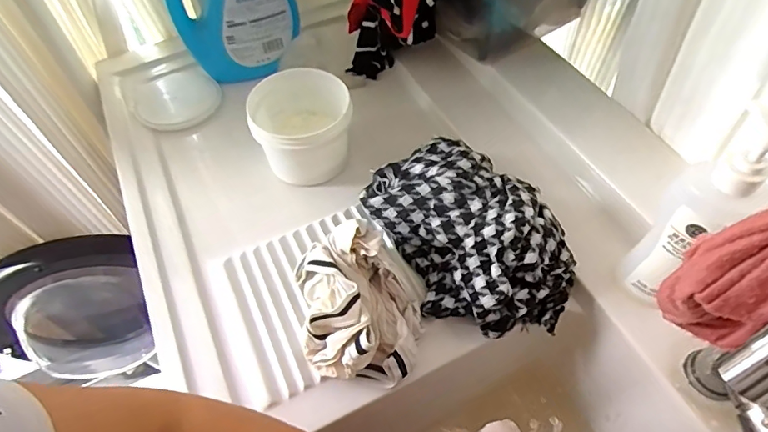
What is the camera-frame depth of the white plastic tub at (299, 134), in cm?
63.6
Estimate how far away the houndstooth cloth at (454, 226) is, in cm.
52.7
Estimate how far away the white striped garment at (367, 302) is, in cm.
48.2
